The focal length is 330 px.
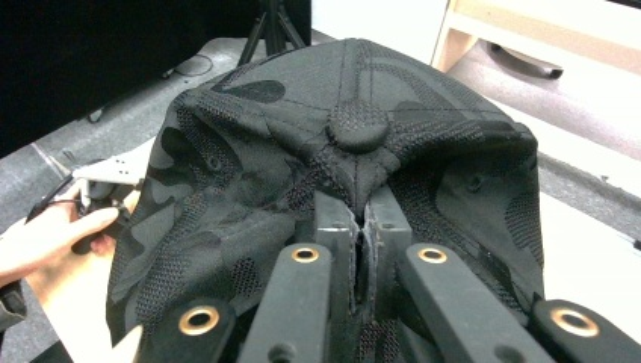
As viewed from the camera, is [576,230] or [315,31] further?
[315,31]

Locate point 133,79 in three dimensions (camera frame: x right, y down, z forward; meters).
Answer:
(-0.904, -0.495, 1.587)

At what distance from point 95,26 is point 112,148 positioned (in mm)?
506

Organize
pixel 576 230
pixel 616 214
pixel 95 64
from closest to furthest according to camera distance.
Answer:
pixel 576 230, pixel 616 214, pixel 95 64

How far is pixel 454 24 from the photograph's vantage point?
52.16 inches

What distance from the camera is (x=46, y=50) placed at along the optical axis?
124.1cm

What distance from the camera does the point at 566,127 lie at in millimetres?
1466

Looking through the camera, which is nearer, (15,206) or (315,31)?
(15,206)

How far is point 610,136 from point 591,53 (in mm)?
508

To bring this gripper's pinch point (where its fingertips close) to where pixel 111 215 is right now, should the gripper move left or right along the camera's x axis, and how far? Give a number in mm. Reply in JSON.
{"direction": "left", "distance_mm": 275}

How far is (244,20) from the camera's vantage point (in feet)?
5.839

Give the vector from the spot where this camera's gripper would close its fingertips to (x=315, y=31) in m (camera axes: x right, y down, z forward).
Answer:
(-0.035, -0.835, 1.695)

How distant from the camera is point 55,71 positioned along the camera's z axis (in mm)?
1300

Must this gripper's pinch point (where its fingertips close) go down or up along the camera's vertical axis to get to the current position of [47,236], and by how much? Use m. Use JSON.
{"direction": "down", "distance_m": 0.060}

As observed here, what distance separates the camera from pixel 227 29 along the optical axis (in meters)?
1.847

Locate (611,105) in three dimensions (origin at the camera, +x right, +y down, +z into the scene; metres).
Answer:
(1.389, -0.363, 1.554)

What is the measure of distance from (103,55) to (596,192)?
2.114 metres

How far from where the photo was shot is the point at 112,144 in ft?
4.829

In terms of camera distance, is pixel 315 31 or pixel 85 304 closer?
pixel 85 304

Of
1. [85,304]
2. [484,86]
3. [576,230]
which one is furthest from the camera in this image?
[484,86]

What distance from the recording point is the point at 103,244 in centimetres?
46.9

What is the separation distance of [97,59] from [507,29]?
1673mm

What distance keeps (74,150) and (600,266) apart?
5.898ft

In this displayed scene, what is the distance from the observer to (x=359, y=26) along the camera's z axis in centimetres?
160.9

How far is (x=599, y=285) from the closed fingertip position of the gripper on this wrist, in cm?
53.0

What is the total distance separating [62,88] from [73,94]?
46 millimetres

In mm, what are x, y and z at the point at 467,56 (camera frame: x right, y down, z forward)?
(813, -684, 1796)
